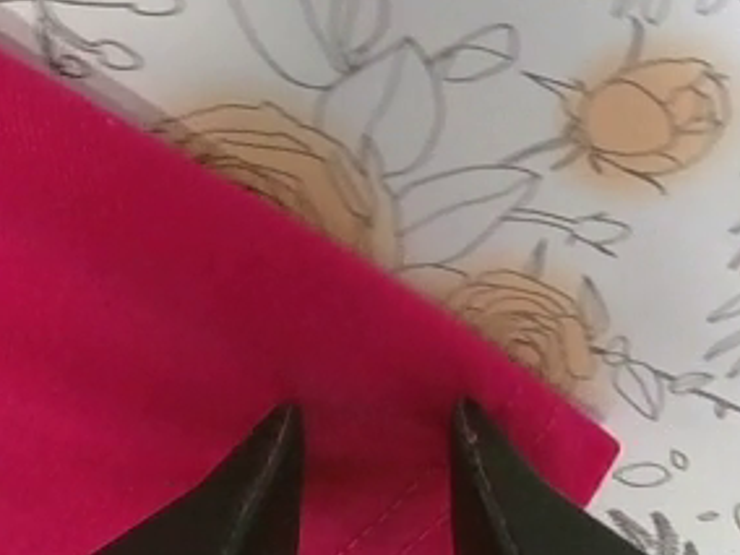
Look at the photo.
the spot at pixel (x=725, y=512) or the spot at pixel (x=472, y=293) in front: the spot at pixel (x=472, y=293)
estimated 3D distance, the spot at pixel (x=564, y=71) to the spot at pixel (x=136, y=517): 0.091 m
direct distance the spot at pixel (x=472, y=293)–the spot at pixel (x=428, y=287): 0.006 m
